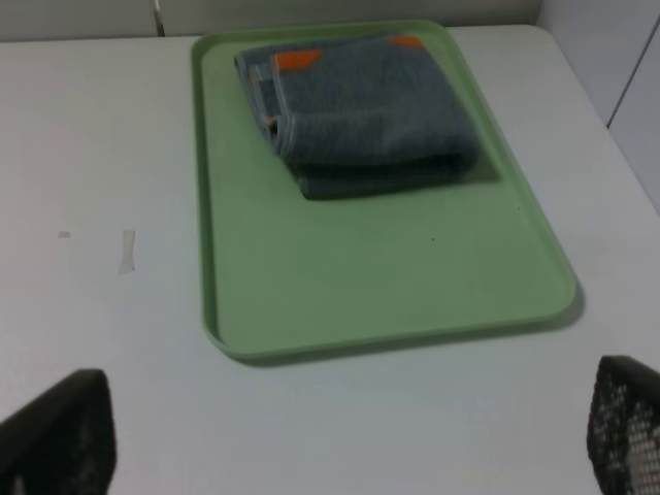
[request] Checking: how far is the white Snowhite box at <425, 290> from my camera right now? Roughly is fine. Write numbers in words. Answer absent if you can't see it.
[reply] absent
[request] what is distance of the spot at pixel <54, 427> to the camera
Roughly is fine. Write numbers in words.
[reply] Ninety millimetres
